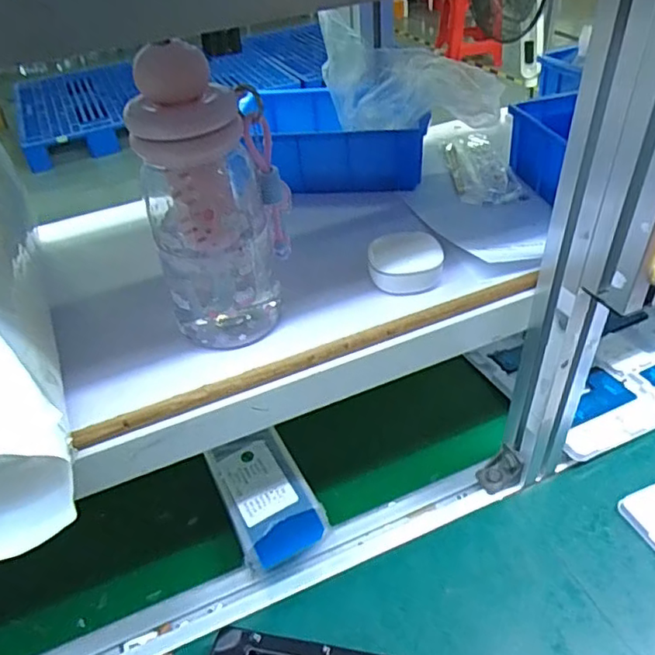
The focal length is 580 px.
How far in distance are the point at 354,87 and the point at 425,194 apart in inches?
5.76

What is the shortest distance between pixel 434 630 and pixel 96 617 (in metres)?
0.291

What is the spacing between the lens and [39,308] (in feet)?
1.379

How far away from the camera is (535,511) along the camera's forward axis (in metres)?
0.556

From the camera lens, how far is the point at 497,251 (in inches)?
18.18

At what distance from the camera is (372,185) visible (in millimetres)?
583

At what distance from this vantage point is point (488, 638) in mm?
470

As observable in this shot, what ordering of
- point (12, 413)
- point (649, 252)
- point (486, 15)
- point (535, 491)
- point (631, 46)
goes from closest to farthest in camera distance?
point (631, 46), point (649, 252), point (12, 413), point (535, 491), point (486, 15)

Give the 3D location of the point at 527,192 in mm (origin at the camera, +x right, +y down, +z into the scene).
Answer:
(190, -128, 551)

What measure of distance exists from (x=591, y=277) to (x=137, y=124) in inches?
12.22

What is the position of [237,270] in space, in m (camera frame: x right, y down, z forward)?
(-0.059, -0.038, 0.382)

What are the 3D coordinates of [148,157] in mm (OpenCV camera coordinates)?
(-107, -102, 346)

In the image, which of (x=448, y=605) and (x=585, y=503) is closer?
(x=448, y=605)

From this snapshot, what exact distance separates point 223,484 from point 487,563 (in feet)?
0.824

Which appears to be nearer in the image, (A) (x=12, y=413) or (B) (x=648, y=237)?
(B) (x=648, y=237)

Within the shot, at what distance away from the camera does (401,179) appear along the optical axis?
0.578 m

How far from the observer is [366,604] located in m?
0.500

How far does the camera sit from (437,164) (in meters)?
0.619

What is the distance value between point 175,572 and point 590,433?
437mm

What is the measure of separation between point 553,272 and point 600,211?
7.1 centimetres

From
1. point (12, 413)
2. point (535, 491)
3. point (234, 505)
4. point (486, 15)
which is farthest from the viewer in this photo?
point (486, 15)

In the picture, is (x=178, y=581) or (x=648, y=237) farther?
(x=178, y=581)

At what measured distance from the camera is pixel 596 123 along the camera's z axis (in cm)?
35.4
